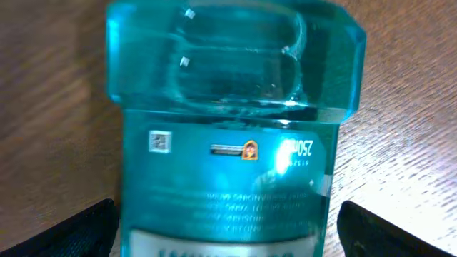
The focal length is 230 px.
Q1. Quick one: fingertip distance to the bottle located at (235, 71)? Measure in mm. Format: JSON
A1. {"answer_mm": 57}

